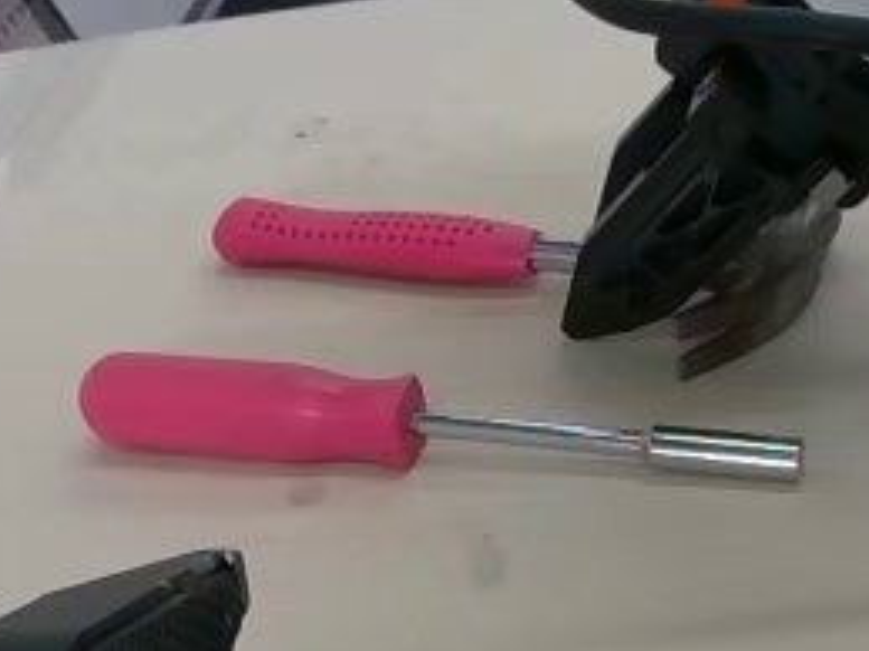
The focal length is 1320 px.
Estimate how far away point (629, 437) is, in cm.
29.2
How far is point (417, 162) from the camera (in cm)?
43.1
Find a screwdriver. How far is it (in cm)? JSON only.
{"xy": [145, 404], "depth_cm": 31.7}
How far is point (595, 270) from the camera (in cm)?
32.1
